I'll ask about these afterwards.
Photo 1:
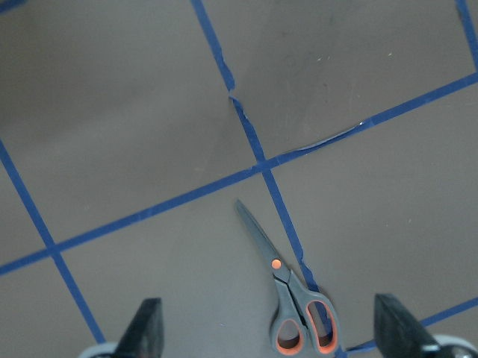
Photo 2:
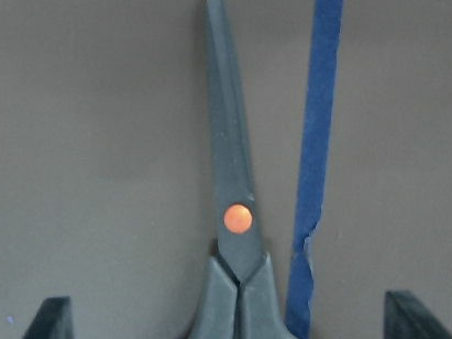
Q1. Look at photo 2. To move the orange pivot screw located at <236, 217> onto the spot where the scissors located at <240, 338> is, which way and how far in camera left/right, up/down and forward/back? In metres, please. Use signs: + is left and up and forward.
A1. -0.002, -0.047, 0.008

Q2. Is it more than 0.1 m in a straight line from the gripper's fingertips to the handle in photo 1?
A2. Yes

